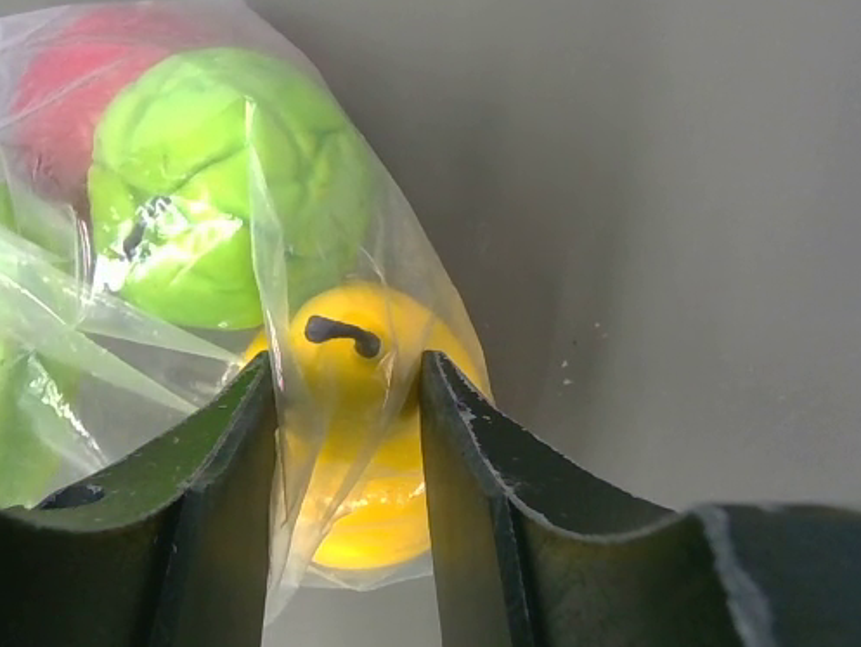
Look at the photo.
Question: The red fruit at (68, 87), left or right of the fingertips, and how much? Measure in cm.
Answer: It's 8.8 cm left.

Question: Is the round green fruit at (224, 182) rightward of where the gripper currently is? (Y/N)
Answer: N.

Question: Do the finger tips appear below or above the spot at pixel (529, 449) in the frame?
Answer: In the frame, the finger tips are above the spot at pixel (529, 449).

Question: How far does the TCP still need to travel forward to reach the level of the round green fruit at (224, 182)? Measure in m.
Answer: 0.035 m along the approach axis.

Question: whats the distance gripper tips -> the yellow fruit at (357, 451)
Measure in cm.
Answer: 1.9 cm in a straight line.

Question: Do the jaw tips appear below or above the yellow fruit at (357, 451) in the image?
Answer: In the image, the jaw tips are above the yellow fruit at (357, 451).

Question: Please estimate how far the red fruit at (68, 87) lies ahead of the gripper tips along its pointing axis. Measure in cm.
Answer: Still 9.5 cm.

